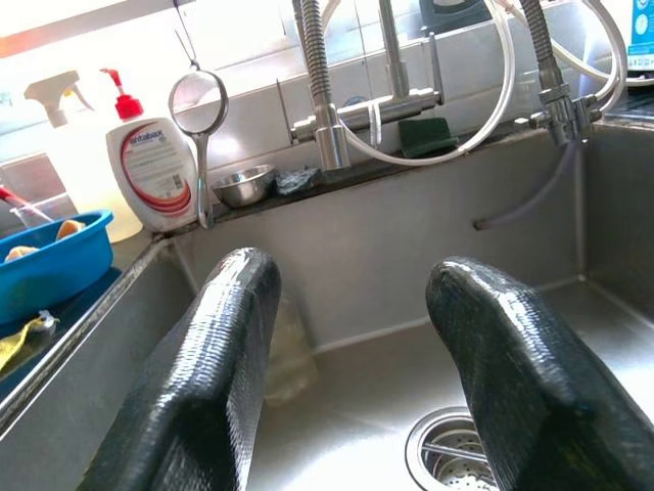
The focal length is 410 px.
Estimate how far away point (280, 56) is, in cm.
59.5
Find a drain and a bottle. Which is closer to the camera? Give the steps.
Drain: pixel (446, 459), depth ≈ 40.1 cm
Bottle: pixel (153, 164), depth ≈ 48.2 cm
Compare the depths: 40.1 < 48.2
Closer to the camera: drain
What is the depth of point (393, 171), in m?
0.500
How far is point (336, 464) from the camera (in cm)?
42.6
